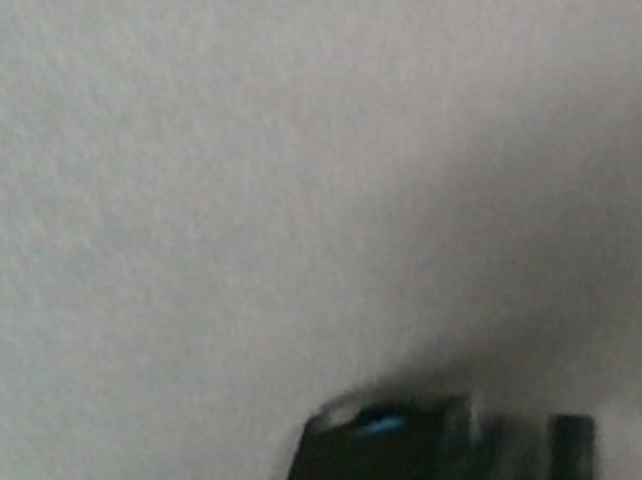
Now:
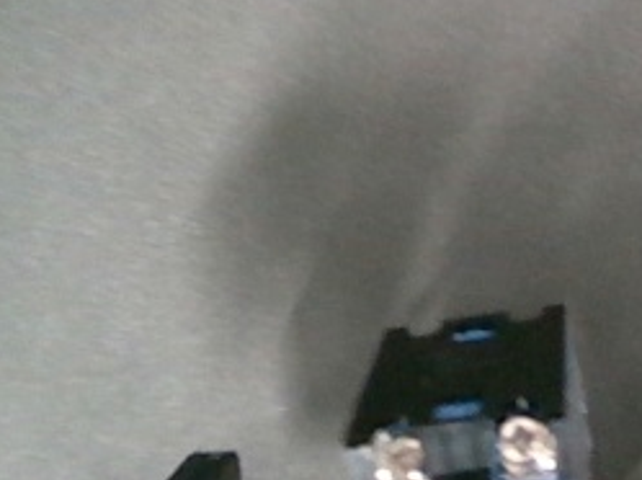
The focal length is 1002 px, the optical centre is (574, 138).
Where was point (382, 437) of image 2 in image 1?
moved
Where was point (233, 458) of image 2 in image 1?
on the gripper
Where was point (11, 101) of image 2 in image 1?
out of view
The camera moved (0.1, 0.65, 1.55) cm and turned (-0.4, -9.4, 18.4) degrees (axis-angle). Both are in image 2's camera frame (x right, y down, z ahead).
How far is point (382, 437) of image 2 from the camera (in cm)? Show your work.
In image 1: it moved, so can't triangulate
Depth by eye ≈ 12.8 cm
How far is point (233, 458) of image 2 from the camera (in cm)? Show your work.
In image 1: it moves with the camera, so can't triangulate
Depth by eye ≈ 14.7 cm
